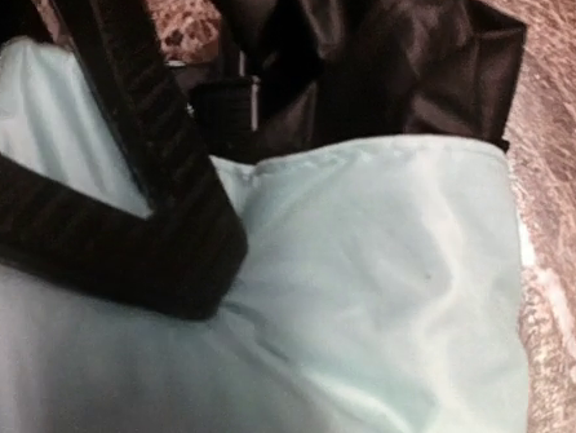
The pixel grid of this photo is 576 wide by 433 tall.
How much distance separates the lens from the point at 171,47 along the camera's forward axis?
12.0cm

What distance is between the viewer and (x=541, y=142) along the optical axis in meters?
0.10

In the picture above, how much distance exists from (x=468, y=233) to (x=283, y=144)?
0.04 m

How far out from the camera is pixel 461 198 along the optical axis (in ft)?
0.20

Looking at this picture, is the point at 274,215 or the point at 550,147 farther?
the point at 550,147

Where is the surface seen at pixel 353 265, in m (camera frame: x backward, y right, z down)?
(-0.063, 0.009, 0.007)

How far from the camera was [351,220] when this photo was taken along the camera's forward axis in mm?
64

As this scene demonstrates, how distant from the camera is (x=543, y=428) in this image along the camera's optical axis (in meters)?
0.09

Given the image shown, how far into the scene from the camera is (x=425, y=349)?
0.189ft

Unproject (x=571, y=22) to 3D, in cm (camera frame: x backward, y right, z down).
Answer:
(-9.9, 8.0, -5.4)

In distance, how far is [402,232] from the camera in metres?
0.06

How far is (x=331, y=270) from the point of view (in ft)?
0.21

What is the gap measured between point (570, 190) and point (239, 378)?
0.295 ft

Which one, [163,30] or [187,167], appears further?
[163,30]

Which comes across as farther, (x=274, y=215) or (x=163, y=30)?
(x=163, y=30)

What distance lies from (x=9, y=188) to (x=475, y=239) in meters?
0.06

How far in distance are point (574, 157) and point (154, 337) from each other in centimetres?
10.4

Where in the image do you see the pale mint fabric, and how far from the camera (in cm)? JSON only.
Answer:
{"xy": [358, 337], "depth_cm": 6.0}
